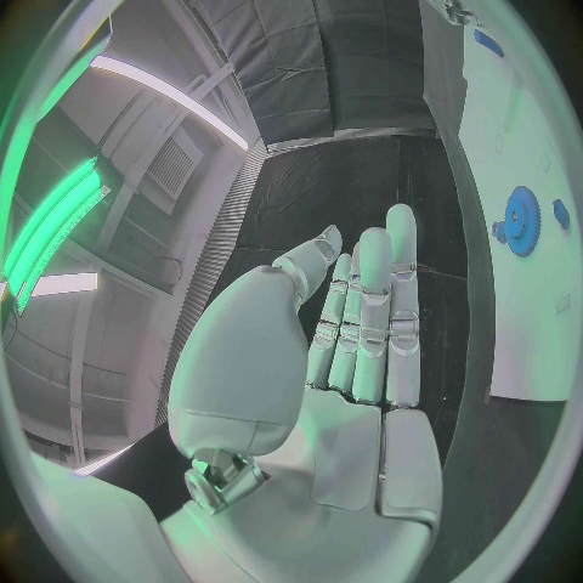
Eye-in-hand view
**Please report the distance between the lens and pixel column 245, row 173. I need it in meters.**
1.571 m.

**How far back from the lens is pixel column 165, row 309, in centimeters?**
145.6 cm.

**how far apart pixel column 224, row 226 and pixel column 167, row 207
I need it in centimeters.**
73.9 cm.

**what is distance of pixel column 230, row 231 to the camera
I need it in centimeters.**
140.4 cm.

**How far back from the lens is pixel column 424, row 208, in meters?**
0.706 m.

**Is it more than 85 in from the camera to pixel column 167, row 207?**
No.

